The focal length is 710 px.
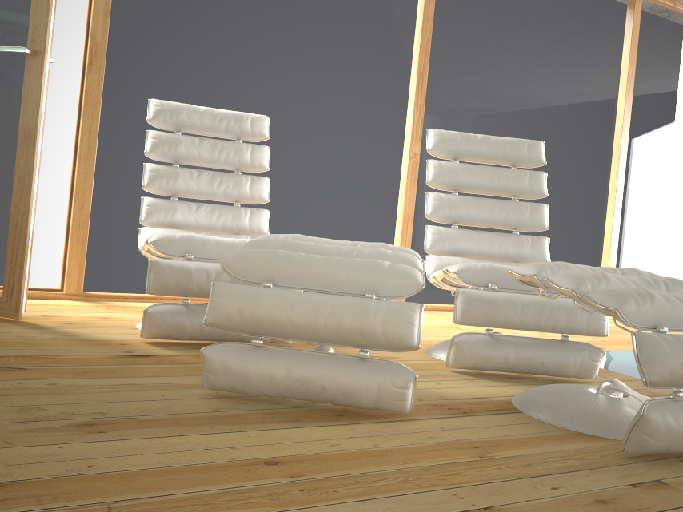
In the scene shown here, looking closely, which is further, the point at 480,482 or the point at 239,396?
the point at 239,396

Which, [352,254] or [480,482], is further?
[352,254]

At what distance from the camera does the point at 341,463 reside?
146 centimetres

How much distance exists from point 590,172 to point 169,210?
10.8 ft

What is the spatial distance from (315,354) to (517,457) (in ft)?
1.85

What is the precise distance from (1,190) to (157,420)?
149 cm

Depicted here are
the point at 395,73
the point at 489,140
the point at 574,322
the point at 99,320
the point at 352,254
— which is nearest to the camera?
the point at 352,254

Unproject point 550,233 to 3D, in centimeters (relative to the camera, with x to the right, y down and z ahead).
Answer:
(146, -16, 494)

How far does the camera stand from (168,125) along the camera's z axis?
320cm

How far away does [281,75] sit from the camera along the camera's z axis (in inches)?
151

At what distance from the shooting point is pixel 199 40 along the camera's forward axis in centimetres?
359

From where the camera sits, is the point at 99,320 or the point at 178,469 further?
the point at 99,320

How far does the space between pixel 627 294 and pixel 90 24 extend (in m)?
2.72

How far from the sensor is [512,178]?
10.4 feet

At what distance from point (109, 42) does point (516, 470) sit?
2.79m

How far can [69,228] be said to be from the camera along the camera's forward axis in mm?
3389

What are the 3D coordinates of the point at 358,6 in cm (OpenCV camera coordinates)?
(10, -144, 402)

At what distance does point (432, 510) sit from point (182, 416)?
2.23ft

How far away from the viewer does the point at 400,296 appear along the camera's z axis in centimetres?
192

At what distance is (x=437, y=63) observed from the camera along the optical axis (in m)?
4.33

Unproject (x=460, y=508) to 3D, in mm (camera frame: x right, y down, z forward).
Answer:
(213, 452, 1290)

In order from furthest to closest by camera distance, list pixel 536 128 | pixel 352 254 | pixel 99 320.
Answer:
pixel 536 128 > pixel 99 320 > pixel 352 254

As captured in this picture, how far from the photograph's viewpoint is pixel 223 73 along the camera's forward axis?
144 inches
